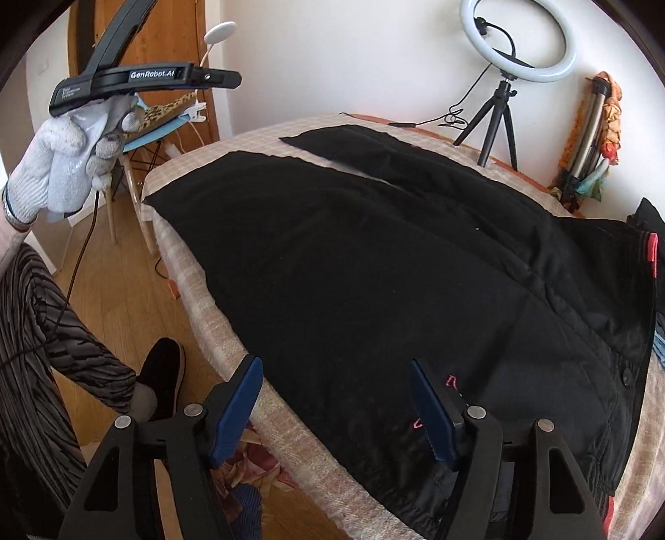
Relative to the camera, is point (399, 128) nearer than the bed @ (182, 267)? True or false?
false

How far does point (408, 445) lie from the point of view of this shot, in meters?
roughly 0.115 m

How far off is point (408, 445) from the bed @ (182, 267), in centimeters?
roughly 23.0 cm

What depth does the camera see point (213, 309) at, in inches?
roughly 7.2 in

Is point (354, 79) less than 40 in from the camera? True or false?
true

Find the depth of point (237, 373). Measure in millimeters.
roughly 91 mm

